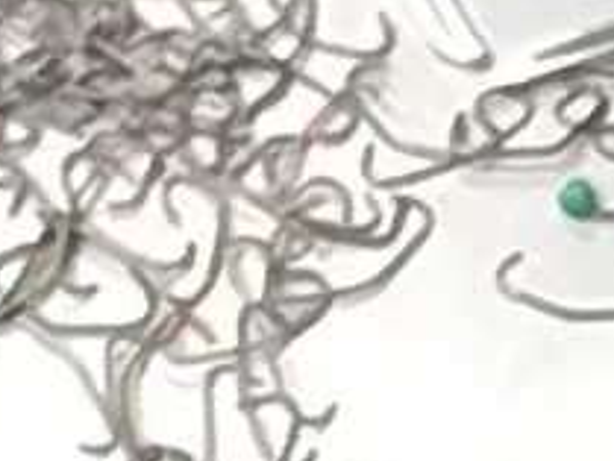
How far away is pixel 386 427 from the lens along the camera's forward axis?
16.37 inches

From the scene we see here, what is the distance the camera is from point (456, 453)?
1.353 ft

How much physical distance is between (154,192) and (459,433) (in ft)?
0.28

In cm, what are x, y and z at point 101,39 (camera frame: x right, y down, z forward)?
(-4.6, -4.3, 46.7)

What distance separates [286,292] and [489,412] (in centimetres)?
5.0

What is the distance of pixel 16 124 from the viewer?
45.5 centimetres

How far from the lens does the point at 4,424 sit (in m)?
0.42

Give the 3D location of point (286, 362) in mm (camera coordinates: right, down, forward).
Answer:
(-4, 27, 424)

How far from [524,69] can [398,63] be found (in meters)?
0.03

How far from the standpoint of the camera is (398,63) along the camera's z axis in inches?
18.19

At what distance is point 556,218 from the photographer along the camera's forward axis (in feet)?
1.44

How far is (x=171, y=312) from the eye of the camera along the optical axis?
42.9 cm

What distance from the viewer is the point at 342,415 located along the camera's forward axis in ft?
1.37

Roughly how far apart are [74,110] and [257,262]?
5.6 centimetres

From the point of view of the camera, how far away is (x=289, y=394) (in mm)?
420

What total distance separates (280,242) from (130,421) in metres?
0.05

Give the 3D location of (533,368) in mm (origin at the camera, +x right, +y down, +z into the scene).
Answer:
(47, 29, 423)

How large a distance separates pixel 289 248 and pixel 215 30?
0.06 meters
